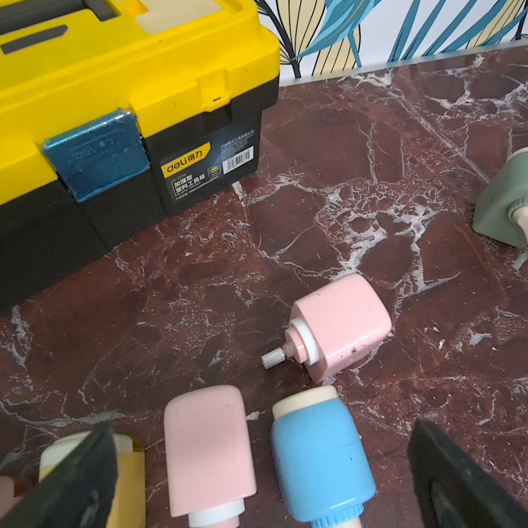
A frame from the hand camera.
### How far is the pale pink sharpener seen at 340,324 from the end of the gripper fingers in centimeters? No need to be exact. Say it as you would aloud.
Seventeen centimetres

